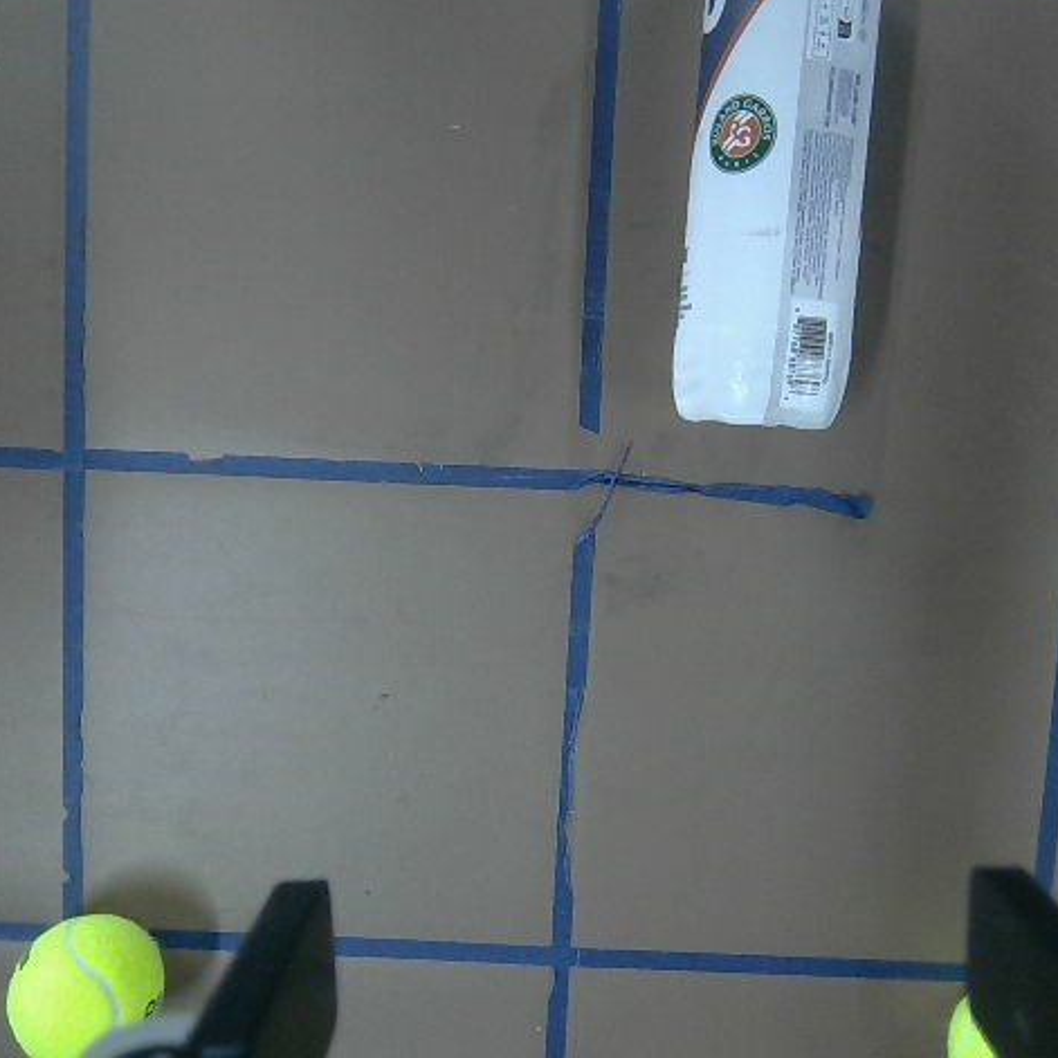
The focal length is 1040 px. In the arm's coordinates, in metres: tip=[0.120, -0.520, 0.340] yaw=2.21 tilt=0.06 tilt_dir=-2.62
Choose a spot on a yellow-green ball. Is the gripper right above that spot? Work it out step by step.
Yellow-green ball: pixel (90, 978)
Going straight down, the gripper lands at: (592, 613)
Error right in the image ≈ -0.229 m
Error up in the image ≈ -0.154 m
Image right, in the arm's axes = (cos(yaw), sin(yaw)) = (cos(2.21), sin(2.21)) = (-0.597, 0.803)
Image up, in the arm's axes = (-sin(yaw), cos(yaw)) = (-0.803, -0.597)
Move = error right · image right + error up · image up = -0.229 · (-0.597, 0.803) + (-0.154) · (-0.803, -0.597) = (0.260, -0.092) m
New position = tip + move = (0.120, -0.520) + (0.260, -0.092) = (0.380, -0.612) m
Length of the move = √(0.260² + (-0.092)²) = 0.276 m
Lined up (within 0.02 m)? 0.276 ≥ 0.02, so no
